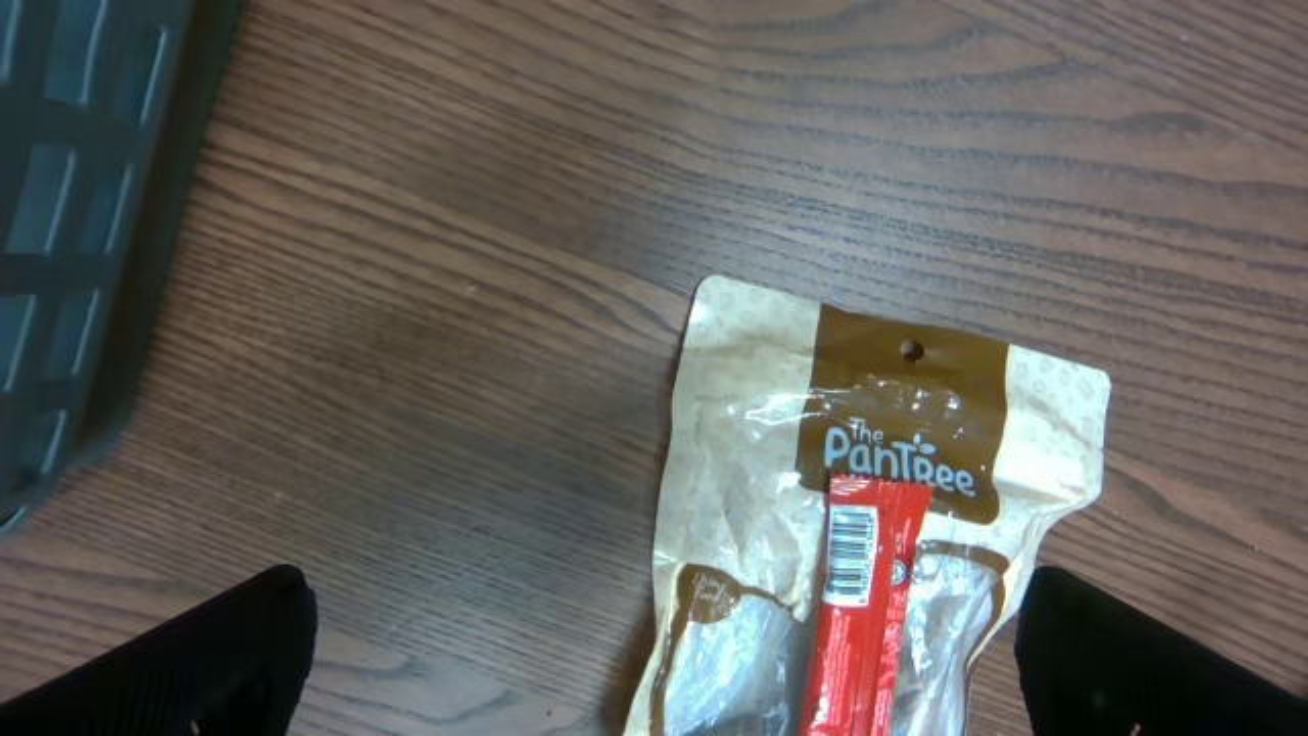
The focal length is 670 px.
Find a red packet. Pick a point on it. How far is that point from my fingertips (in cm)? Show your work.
Where the fingertips would meet: pixel (649, 604), depth ~ 9.5 cm
Red packet: pixel (873, 508), depth ~ 21.3 cm
Ahead = object depth - fingertip depth = 21.3 - 9.5 = 11.8 cm
Right of the fingertips ~ 7.1 cm
Down from the fingertips ~ 1.1 cm
Distance = sqrt(ahead**2 + right**2 + down**2) = sqrt(11.8**2 + 7.1**2 + 1.1**2) = 13.8 cm
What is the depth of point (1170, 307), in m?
0.24
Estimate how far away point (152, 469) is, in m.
0.24
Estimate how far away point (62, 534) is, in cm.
23.9
